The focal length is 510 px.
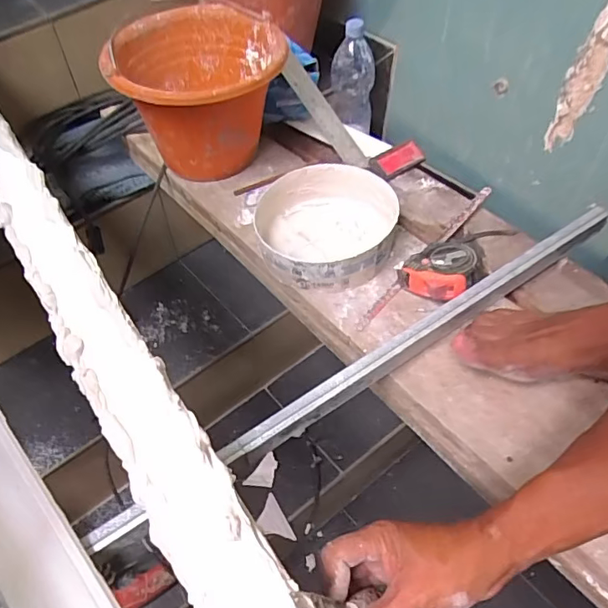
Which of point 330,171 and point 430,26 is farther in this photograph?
point 430,26

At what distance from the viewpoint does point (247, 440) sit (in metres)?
0.480

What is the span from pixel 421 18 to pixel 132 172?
57.4 centimetres

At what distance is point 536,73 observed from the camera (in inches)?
35.46

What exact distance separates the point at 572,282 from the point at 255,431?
0.448m

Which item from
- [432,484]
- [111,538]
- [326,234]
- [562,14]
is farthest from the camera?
[432,484]

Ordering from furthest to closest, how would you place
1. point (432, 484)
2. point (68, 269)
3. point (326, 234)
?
1. point (432, 484)
2. point (326, 234)
3. point (68, 269)

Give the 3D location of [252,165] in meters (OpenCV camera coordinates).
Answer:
(-0.086, -0.222, 0.846)

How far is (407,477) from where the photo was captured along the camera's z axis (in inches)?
47.82

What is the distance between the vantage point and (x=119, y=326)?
478 millimetres

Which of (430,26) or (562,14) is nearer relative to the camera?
(562,14)

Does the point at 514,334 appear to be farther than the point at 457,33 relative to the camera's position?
No

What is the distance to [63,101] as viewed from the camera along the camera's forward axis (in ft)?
3.403

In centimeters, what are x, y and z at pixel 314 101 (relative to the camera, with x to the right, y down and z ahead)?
(1.4, -31.2, 83.1)

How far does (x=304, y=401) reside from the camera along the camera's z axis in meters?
0.505

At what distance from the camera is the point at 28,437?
2.734ft

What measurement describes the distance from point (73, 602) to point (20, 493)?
11.0 centimetres

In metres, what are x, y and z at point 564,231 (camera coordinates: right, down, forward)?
(0.314, -0.085, 0.660)

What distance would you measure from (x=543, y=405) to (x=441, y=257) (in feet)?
0.665

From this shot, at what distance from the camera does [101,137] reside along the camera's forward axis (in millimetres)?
921

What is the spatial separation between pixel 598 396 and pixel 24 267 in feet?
2.092

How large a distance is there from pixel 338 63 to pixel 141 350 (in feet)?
2.834

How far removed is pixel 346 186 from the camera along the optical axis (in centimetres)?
74.0
